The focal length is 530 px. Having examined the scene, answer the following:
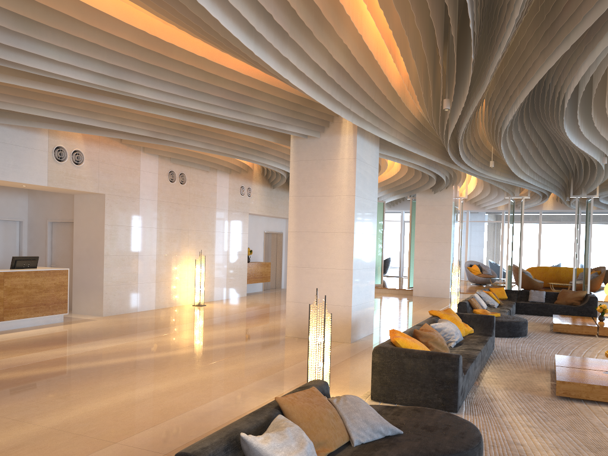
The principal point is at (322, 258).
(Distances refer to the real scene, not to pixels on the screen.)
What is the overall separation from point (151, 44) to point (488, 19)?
3705mm

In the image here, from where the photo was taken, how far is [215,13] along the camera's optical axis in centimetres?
436

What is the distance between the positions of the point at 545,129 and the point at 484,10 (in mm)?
7040

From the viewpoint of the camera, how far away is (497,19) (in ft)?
15.8

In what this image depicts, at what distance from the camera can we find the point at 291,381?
20.7 feet

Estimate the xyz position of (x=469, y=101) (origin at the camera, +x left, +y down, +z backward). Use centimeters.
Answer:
(-203, -216, -728)

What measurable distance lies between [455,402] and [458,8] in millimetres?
5391

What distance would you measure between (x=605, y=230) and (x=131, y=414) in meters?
22.7

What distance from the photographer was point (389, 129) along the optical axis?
29.4 ft

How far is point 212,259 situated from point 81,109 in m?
6.84

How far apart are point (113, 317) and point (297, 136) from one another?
5.55m

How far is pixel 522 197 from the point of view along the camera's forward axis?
56.5ft

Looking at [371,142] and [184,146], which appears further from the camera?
[184,146]

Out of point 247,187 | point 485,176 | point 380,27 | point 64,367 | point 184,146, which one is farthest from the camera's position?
point 247,187

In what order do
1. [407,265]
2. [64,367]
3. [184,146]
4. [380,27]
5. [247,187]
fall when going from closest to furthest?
[380,27] < [64,367] < [184,146] < [247,187] < [407,265]

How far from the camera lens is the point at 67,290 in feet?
33.9

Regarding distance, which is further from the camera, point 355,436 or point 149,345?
point 149,345

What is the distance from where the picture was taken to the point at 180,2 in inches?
184

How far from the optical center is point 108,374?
252 inches

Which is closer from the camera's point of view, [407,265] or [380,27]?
[380,27]

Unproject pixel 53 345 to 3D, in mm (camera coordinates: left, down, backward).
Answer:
(4116, 1329, -8053)

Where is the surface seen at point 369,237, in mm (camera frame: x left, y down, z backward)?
(-869, -389, -9656)

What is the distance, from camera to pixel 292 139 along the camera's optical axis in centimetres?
933
